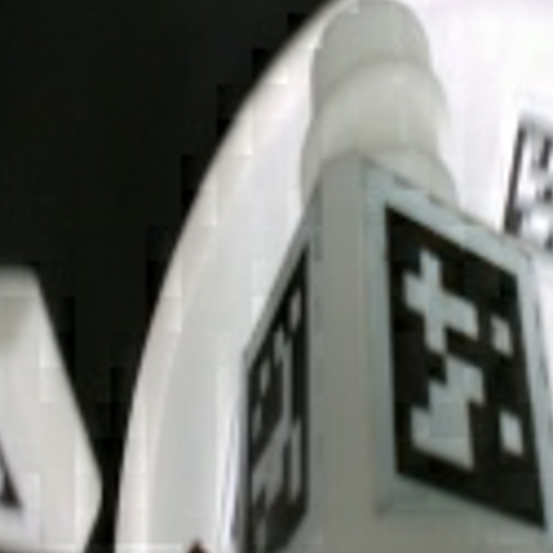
Input: Not the pixel distance, the real one: how far is point (2, 2) from point (201, 152)?
Options: 28 mm | 171 mm | 51 mm | 94 mm
Output: 51 mm
Input: How far away from the viewer does point (236, 223) sit?
Options: 177 mm | 39 mm | 83 mm | 377 mm
Output: 177 mm
Input: Compare the depth of point (90, 546) and point (15, 418). Which is farther?
Options: point (90, 546) | point (15, 418)
Output: point (90, 546)
Input: How far is point (236, 223) away from point (33, 134)?
Options: 25 mm | 53 mm
Output: 53 mm
Input: Please verify whether the lens is less than 300 mm from point (174, 387).
Options: No | Yes
Output: Yes
